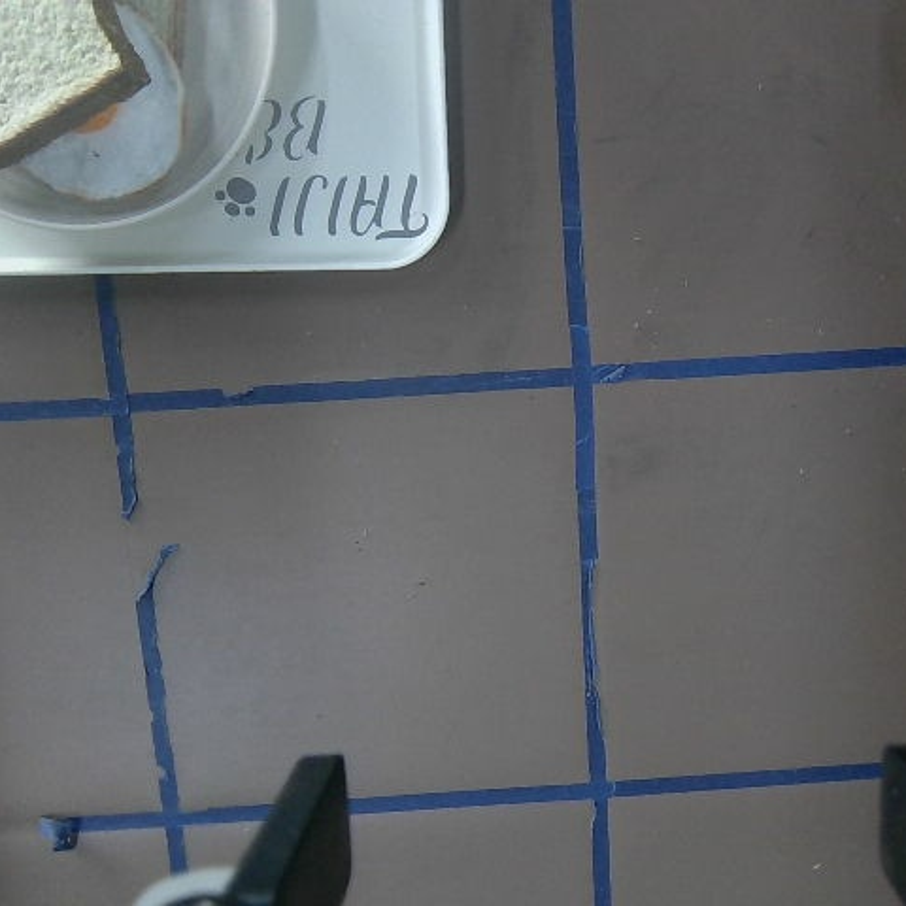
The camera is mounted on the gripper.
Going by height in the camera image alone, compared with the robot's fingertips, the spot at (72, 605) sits higher.
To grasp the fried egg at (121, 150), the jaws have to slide left.
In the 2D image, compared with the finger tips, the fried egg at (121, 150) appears higher.
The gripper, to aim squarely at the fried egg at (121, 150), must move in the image up.
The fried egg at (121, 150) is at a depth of 437 mm.
